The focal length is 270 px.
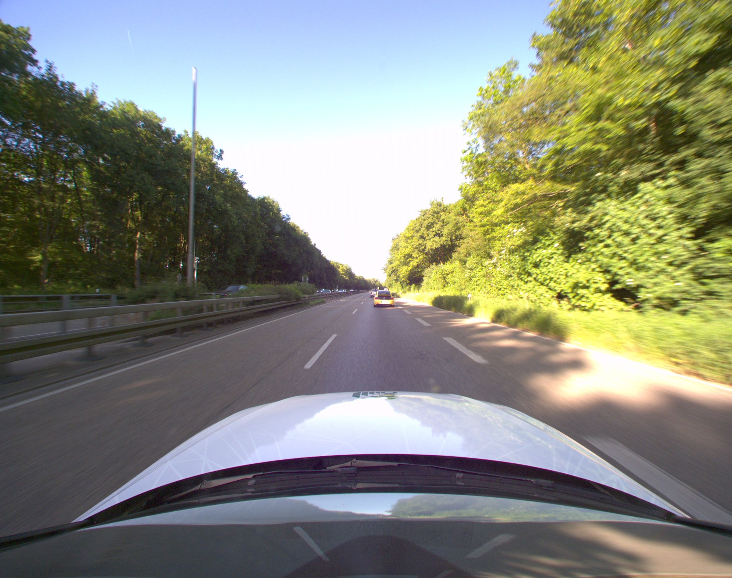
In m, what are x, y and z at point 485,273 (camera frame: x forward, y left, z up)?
(22.74, -9.49, 1.16)

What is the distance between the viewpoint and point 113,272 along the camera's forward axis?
26.4 meters

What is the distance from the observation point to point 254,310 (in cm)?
1279

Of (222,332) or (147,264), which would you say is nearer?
(222,332)

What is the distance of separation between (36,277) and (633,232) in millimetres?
42486

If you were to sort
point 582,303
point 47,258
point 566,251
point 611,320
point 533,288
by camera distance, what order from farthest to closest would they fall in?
point 47,258 → point 533,288 → point 566,251 → point 582,303 → point 611,320

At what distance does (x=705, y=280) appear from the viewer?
7673 mm

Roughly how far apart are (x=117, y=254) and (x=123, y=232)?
2215 millimetres

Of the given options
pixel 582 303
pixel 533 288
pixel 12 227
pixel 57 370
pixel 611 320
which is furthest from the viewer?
pixel 12 227

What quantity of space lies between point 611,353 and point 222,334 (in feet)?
36.2

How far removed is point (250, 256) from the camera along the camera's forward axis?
4967 centimetres

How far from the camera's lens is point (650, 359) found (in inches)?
221

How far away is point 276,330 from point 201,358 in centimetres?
389

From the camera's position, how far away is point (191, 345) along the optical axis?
24.8ft

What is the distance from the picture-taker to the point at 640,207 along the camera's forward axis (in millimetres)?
8935

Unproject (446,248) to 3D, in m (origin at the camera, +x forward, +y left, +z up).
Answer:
(47.47, -13.08, 6.58)

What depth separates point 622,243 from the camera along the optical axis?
950cm

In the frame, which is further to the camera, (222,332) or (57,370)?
(222,332)

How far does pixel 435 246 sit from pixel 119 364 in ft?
137

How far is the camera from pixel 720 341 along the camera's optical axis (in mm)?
4423

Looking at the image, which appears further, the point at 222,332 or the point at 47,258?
the point at 47,258

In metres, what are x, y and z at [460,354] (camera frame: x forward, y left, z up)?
(6.31, -2.05, -1.54)

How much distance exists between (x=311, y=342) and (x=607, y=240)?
1113 centimetres
